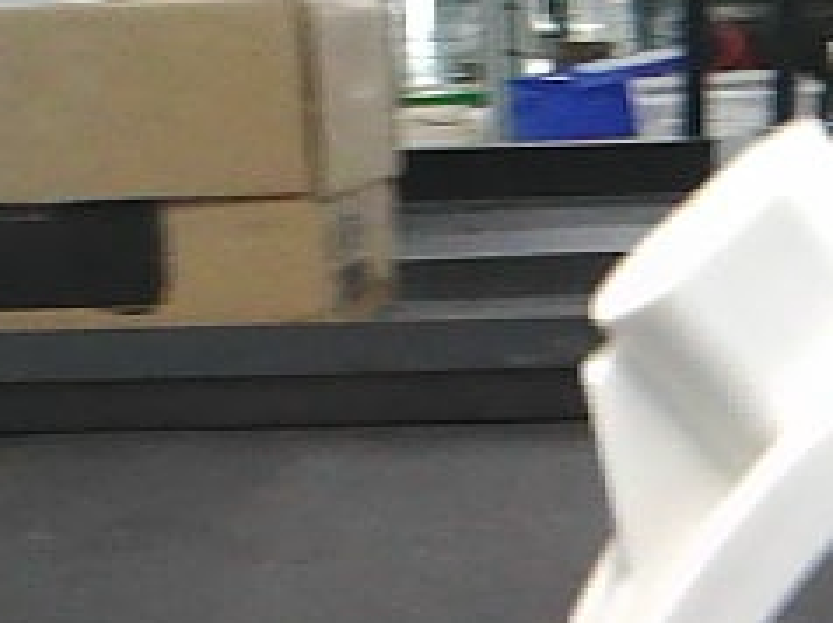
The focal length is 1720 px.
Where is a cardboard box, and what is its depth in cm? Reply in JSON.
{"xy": [82, 162], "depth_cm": 117.5}
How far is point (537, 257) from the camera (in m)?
1.443
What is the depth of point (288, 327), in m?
1.188
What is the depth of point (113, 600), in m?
0.977
